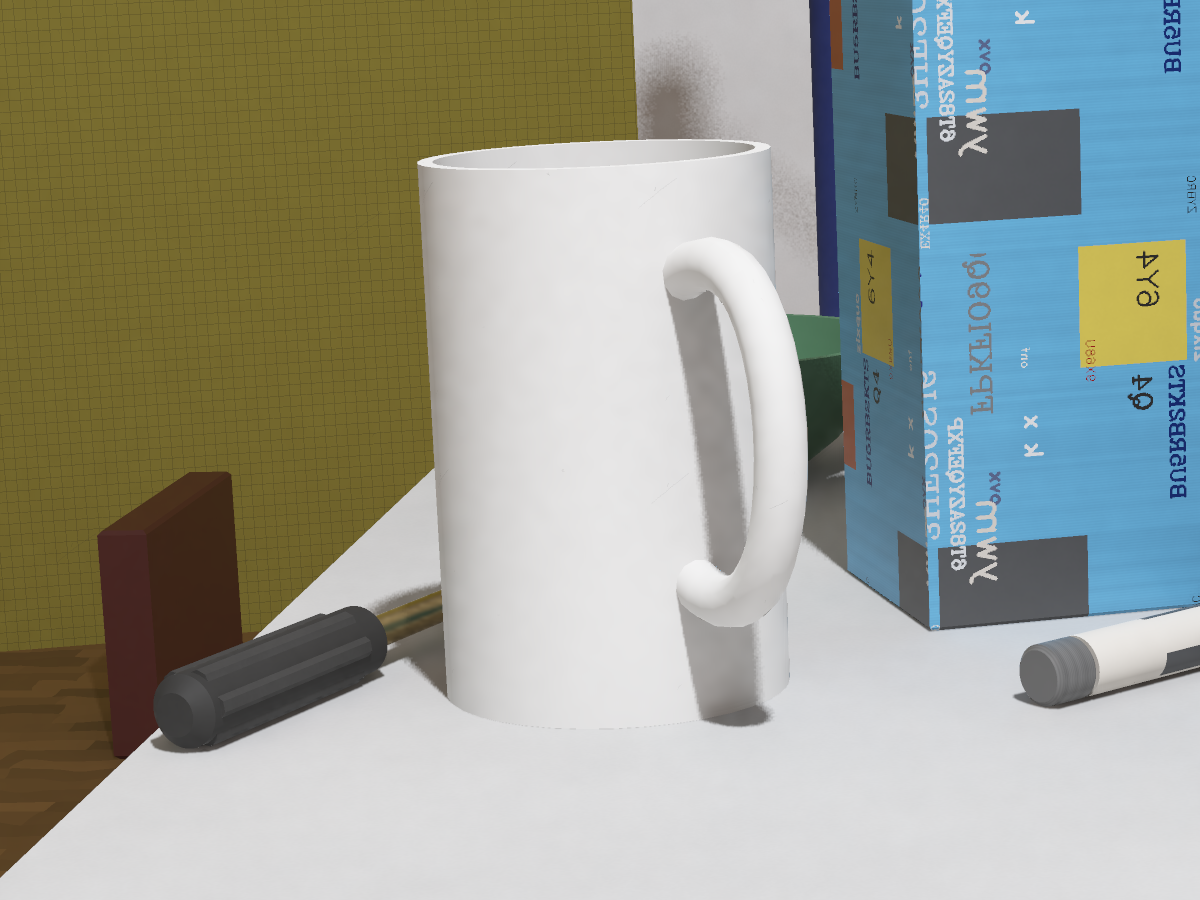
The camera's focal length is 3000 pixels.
What's the depth of the spot at pixel (379, 826) in this frame? [centimetres] -> about 52.0 centimeters
Depth reading at the screwdriver near (282, 671)? [centimetres] -> about 58.9 centimeters
does the camera sit more than 100 centimeters from the mug near (611, 430)
Return a boolean. -> false
Any idea how far the spot at pixel (250, 626) is from the mug near (611, 430)? [centimetres] -> about 295.0 centimeters
What is the depth value of the spot at pixel (1109, 602)? [centimetres] -> about 64.9 centimeters
